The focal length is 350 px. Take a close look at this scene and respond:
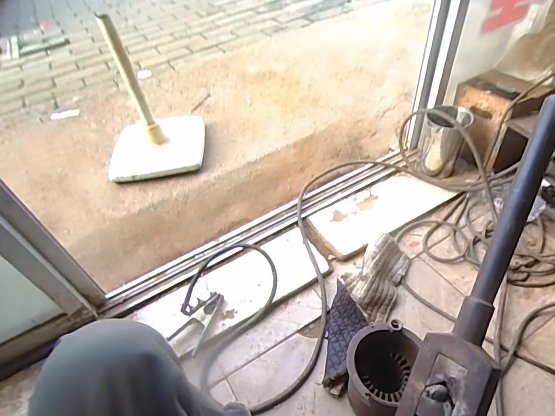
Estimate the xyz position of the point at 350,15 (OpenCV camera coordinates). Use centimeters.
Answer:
(42.4, -112.5, 204.1)

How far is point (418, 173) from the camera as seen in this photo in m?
1.181

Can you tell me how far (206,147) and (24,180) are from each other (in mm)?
582

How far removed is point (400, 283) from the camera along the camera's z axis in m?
0.909

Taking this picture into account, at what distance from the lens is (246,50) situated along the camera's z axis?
1.808m

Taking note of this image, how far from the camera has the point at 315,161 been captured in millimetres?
1228

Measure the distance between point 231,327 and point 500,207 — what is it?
82.8cm

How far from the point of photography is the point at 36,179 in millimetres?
1120

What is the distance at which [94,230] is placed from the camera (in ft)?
3.325

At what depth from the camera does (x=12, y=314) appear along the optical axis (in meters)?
1.254

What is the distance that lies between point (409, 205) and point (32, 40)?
2.038 meters

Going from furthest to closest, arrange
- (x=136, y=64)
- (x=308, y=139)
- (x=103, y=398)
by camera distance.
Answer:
(x=136, y=64) → (x=308, y=139) → (x=103, y=398)

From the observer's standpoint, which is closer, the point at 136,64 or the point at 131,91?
the point at 131,91

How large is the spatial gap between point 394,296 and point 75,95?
1.488 metres

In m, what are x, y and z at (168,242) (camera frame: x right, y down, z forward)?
(-0.324, 0.103, 1.031)

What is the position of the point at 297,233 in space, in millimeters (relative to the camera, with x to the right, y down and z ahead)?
(59, 77, 1046)

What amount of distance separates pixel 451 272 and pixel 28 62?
1.943m

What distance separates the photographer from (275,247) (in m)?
1.009

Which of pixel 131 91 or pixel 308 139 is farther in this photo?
pixel 308 139

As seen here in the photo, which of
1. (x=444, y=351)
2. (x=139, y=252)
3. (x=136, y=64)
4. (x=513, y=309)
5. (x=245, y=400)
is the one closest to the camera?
(x=444, y=351)

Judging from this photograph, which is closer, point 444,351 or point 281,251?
point 444,351

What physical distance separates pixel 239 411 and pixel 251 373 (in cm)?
10.3

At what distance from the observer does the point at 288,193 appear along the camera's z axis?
1.162m
